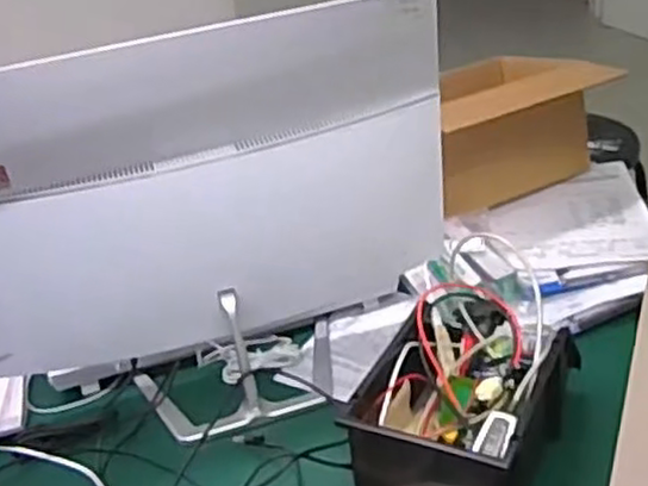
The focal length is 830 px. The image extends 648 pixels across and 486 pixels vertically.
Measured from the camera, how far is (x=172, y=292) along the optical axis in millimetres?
933

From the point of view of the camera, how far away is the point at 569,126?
1218mm

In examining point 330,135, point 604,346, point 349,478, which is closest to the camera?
point 349,478

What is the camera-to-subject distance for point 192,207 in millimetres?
899

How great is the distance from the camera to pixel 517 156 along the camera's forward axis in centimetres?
117.8

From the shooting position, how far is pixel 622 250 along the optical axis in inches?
41.67

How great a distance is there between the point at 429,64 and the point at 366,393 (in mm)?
359

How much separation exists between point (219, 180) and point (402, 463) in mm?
351

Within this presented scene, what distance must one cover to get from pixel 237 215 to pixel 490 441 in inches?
14.42

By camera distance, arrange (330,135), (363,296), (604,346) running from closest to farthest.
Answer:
(330,135) < (604,346) < (363,296)

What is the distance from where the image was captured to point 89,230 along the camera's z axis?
87.0 centimetres

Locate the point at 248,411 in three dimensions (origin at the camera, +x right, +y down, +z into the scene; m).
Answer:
(-0.083, 0.184, 0.901)

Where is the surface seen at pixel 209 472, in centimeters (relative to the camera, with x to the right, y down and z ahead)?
(-11.5, 22.9, 82.5)

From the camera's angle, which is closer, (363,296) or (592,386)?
(592,386)

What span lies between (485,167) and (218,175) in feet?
1.42

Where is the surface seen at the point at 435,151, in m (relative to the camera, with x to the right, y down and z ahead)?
(0.125, -0.103, 0.934)

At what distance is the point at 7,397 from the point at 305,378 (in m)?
0.36

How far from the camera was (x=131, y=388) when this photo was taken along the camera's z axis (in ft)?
3.17

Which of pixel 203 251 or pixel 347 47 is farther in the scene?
pixel 203 251

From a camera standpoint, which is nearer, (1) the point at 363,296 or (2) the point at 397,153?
(2) the point at 397,153

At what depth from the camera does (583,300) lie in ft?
3.28

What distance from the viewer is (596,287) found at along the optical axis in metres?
1.01

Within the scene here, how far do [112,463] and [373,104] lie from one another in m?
0.47
